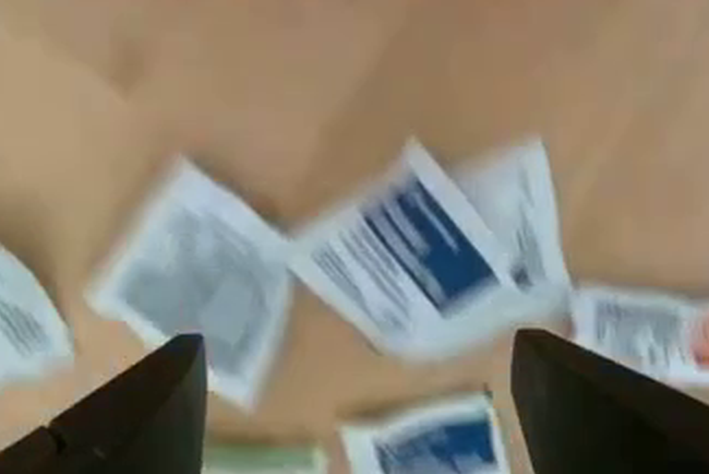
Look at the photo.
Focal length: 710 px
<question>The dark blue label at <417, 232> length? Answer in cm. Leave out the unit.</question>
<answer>4</answer>
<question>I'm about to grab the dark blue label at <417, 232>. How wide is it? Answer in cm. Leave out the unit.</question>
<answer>2</answer>
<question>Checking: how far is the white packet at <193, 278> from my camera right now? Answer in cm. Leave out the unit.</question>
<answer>19</answer>
